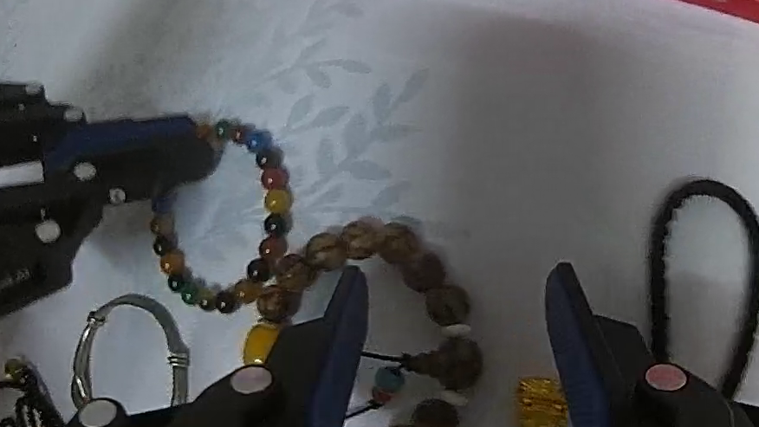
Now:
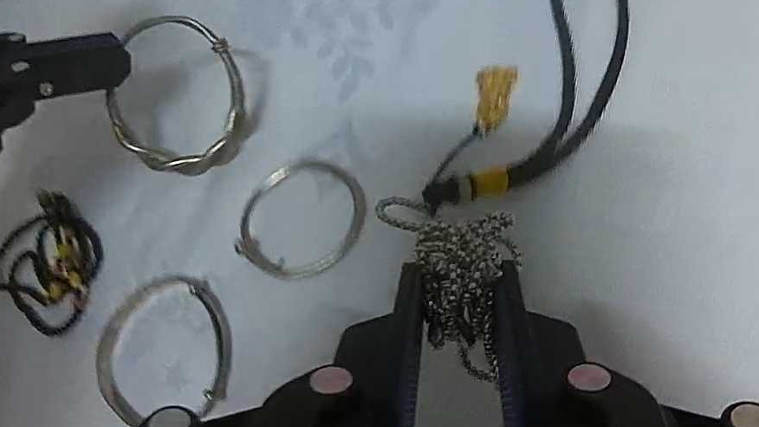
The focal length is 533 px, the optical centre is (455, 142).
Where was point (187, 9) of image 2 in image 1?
hidden
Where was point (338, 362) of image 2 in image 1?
on the gripper
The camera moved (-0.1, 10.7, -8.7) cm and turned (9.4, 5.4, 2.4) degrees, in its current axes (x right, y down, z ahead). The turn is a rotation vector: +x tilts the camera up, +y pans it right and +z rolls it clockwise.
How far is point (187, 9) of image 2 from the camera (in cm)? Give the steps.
Same point in image 1: hidden, so can't triangulate
Estimated depth ≈ 27.4 cm
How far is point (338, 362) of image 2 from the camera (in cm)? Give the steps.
Same point in image 1: it moves with the camera, so can't triangulate
Estimated depth ≈ 8.5 cm
